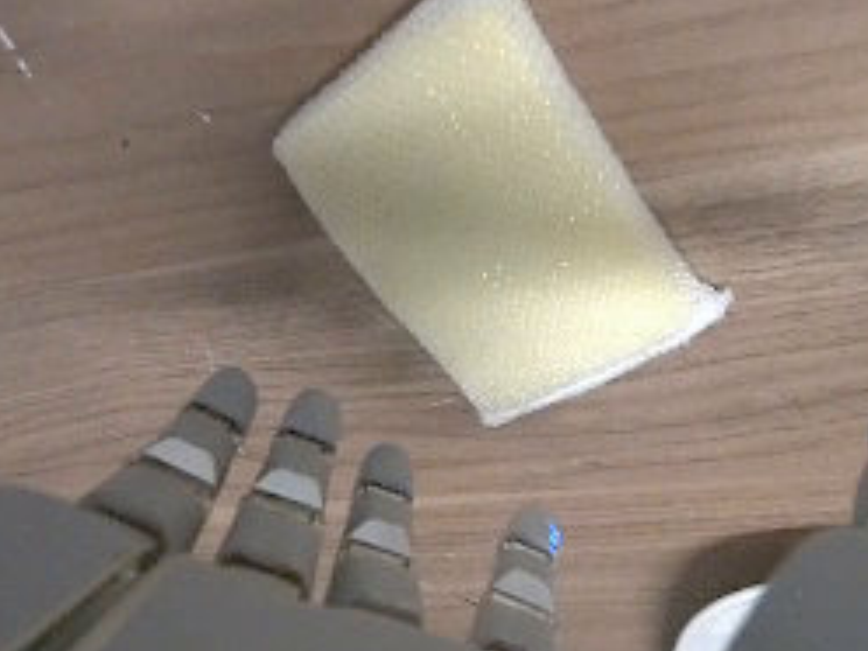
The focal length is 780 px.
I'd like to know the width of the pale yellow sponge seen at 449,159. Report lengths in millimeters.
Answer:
72
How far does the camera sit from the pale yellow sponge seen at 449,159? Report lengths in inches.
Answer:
7.7
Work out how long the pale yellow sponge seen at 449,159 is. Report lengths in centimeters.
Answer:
10.4
